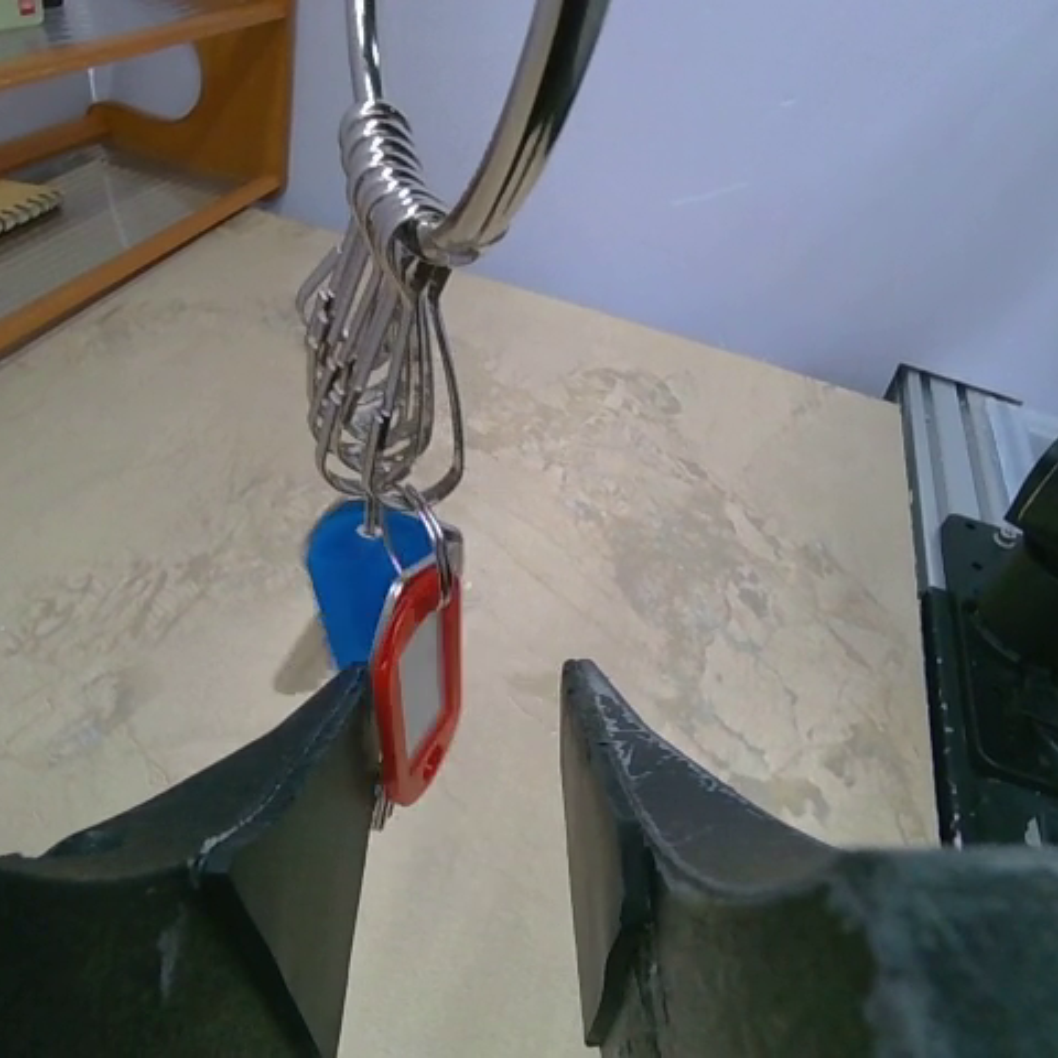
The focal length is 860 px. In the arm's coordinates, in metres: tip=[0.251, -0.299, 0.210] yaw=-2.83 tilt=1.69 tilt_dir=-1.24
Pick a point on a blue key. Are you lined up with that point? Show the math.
Blue key: at (340, 589)
Going straight down, the gripper lands at: (462, 726)
Error right in the image ≈ -0.023 m
Error up in the image ≈ 0.009 m
Image right, in the arm's axes = (cos(yaw), sin(yaw)) = (cos(-2.83), sin(-2.83)) = (-0.952, -0.307)
Image up, in the arm's axes = (-sin(yaw), cos(yaw)) = (0.307, -0.952)
Move = error right · image right + error up · image up = -0.023 · (-0.952, -0.307) + 0.009 · (0.307, -0.952) = (0.025, -0.002) m
Target = tip + move = (0.251, -0.299) + (0.025, -0.002) = (0.276, -0.301) m
Distance to move = √(0.025² + (-0.002)²) = 0.025 m
Lined up (within 0.02 m)? 0.025 ≥ 0.02, so no
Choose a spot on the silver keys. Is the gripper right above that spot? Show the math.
Silver keys: at (380, 331)
Going straight down, the gripper lands at: (462, 726)
Error right in the image ≈ -0.020 m
Error up in the image ≈ 0.019 m
Image right, in the arm's axes = (cos(yaw), sin(yaw)) = (cos(-2.83), sin(-2.83)) = (-0.952, -0.307)
Image up, in the arm's axes = (-sin(yaw), cos(yaw)) = (0.307, -0.952)
Move = error right · image right + error up · image up = -0.020 · (-0.952, -0.307) + 0.019 · (0.307, -0.952) = (0.025, -0.012) m
Target = tip + move = (0.251, -0.299) + (0.025, -0.012) = (0.276, -0.311) m
Distance to move = √(0.025² + (-0.012)²) = 0.028 m
Lined up (within 0.02 m)? 0.028 ≥ 0.02, so no
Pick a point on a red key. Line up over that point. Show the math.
Red key: at (417, 673)
Going straight down, the gripper lands at: (462, 726)
Error right in the image ≈ -0.009 m
Error up in the image ≈ -0.002 m
Image right, in the arm's axes = (cos(yaw), sin(yaw)) = (cos(-2.83), sin(-2.83)) = (-0.952, -0.307)
Image up, in the arm's axes = (-sin(yaw), cos(yaw)) = (0.307, -0.952)
Move = error right · image right + error up · image up = -0.009 · (-0.952, -0.307) + (-0.002) · (0.307, -0.952) = (0.008, 0.005) m
Target = tip + move = (0.251, -0.299) + (0.008, 0.005) = (0.259, -0.294) m
Distance to move = √(0.008² + 0.005²) = 0.009 m
Lined up to begin with (within 0.02 m)? 0.009 < 0.02, so yes
